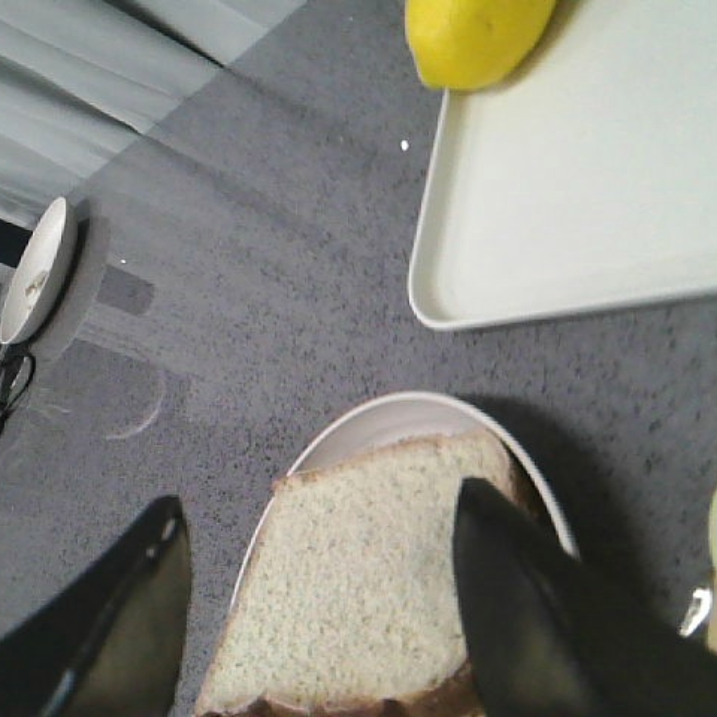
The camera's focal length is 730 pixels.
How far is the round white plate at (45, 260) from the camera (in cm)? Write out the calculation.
Actual size: about 19.7 cm
Opposite edges: (9, 342), (69, 209)
Size in the image = sqrt((69 - 9)^2 + (342 - 209)^2) = 146 px
Depth = focal length * actual size / size in the image = 730 * 19.7 / 146 = 98.5 cm
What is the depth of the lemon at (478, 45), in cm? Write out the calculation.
Actual size: about 5.6 cm
Opposite edges: (410, 45), (534, 45)
Size in the image = 534 - 410 = 124 px
Depth = focal length * actual size / size in the image = 730 * 5.6 / 124 = 33.0 cm
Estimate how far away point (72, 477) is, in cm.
67.0
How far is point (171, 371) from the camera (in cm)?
55.2
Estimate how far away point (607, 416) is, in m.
0.246
